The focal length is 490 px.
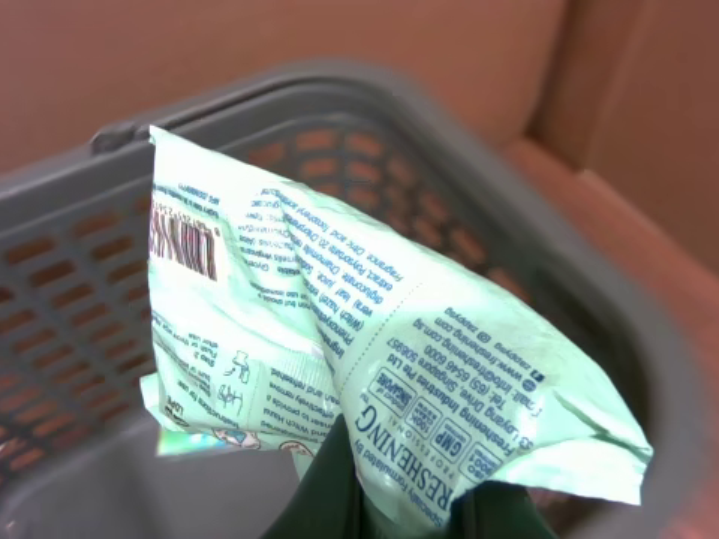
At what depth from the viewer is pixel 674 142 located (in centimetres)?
53.8

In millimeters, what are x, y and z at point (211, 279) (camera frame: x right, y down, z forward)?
(-32, 2, 110)

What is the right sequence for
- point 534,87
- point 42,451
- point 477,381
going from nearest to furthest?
1. point 477,381
2. point 42,451
3. point 534,87

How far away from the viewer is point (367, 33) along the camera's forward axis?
450 mm

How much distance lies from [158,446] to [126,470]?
0.093 feet

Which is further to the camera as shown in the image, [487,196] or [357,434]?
[487,196]

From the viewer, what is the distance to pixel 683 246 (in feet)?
1.875

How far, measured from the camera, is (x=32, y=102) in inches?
13.34

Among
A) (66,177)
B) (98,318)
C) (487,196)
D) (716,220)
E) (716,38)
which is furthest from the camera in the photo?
(716,220)

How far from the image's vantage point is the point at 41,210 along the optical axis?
27.1 centimetres

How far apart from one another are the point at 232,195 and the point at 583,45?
64.2 centimetres

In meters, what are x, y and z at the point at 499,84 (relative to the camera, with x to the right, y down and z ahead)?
(0.180, -0.237, 0.611)

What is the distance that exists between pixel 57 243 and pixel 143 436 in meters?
0.208

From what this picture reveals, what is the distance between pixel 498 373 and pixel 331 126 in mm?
260

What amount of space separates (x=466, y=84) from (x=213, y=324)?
1.786ft

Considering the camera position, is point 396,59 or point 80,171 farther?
point 396,59

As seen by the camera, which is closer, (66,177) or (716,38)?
(66,177)

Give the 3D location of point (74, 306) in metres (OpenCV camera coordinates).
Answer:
(-0.184, 0.024, 0.327)

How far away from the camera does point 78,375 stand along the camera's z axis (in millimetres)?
379

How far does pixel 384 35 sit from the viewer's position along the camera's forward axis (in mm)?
463

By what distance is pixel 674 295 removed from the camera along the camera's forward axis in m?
0.523

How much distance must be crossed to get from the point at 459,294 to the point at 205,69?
37.0 cm

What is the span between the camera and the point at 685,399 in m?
0.167
